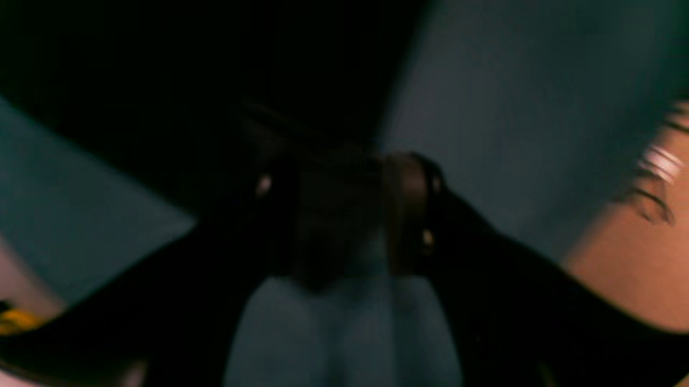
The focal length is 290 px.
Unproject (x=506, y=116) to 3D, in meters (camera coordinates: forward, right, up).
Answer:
(0.135, 0.073, 0.037)

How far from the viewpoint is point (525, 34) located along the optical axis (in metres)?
0.128

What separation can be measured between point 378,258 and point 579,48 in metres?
0.135

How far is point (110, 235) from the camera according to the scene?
220 mm

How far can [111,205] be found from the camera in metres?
0.213

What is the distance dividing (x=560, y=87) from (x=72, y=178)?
0.319 meters

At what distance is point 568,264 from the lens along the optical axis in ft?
0.459

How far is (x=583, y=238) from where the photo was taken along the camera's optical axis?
13.6 centimetres

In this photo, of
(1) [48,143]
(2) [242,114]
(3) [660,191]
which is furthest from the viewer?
(1) [48,143]

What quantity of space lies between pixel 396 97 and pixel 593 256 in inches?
4.74

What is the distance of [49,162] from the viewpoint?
224 mm

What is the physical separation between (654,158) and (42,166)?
0.388 meters

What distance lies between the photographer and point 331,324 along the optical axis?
0.610ft

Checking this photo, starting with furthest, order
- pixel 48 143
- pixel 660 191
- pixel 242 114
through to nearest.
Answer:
pixel 48 143, pixel 242 114, pixel 660 191

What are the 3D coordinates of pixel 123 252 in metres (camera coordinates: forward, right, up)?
(0.220, -0.172, -0.042)

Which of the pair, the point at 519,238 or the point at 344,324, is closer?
the point at 519,238

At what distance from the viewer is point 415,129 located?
147 millimetres

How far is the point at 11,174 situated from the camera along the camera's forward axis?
0.789ft

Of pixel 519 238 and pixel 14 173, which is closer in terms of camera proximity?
pixel 519 238

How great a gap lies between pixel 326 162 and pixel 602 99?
0.425 ft

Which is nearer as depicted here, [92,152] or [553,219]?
[553,219]

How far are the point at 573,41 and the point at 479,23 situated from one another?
4.0 cm

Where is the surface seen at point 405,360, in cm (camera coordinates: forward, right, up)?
(17.7, 3.4, -10.0)
